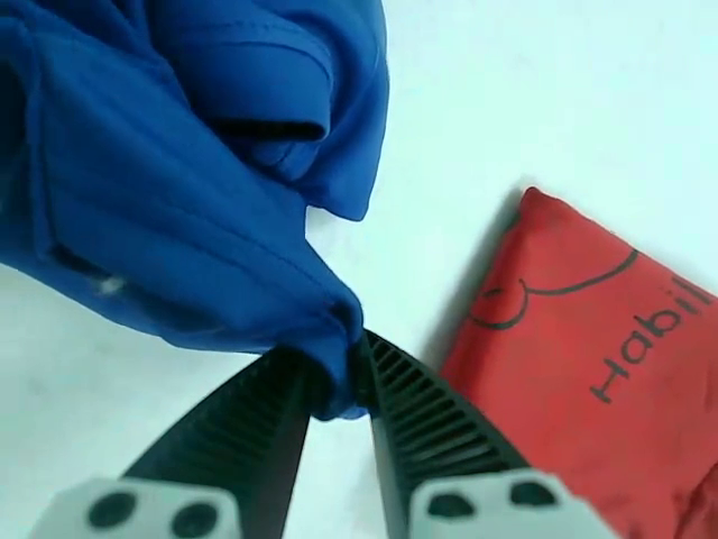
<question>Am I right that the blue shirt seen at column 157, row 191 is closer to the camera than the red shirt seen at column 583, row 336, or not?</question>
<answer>Yes.</answer>
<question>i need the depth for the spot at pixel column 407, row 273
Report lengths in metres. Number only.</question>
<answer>0.20</answer>
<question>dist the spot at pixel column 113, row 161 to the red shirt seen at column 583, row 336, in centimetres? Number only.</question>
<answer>18</answer>
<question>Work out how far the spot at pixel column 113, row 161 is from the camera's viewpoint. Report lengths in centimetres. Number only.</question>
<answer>11</answer>
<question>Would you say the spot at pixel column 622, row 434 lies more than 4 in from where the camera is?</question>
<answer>Yes.</answer>
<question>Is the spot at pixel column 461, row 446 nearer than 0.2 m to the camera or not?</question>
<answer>Yes.</answer>
